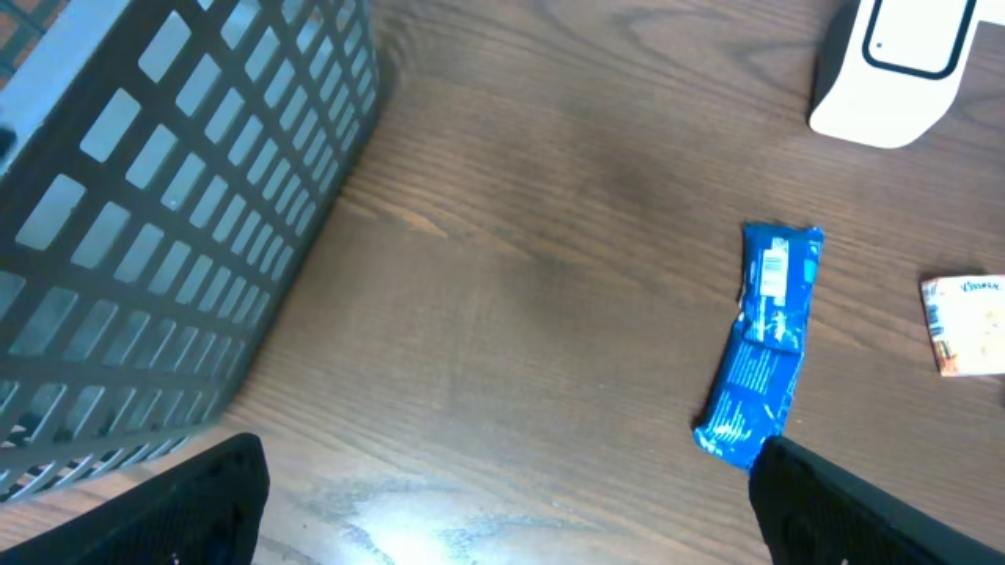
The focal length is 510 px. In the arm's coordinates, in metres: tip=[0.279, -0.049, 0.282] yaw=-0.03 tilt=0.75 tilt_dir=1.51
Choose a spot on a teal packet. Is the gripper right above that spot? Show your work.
Teal packet: pixel (765, 350)
Spot straight below the gripper: (490, 443)
Offset right in the picture ≈ 0.202 m
Offset up in the picture ≈ 0.067 m
Picture right, in the arm's axes = (cos(yaw), sin(yaw)) = (cos(-0.03), sin(-0.03)) = (1.000, -0.030)
Picture up, in the arm's axes = (-sin(yaw), cos(yaw)) = (0.030, 1.000)
Move = offset right · picture right + offset up · picture up = 0.202 · (1.000, -0.030) + 0.067 · (0.030, 1.000) = (0.204, 0.061) m
Target = tip + move = (0.279, -0.049) + (0.204, 0.061) = (0.483, 0.012) m
Distance to move = √(0.204² + 0.061²) = 0.213 m
Lined up (within 0.02 m)? 0.213 ≥ 0.02, so no
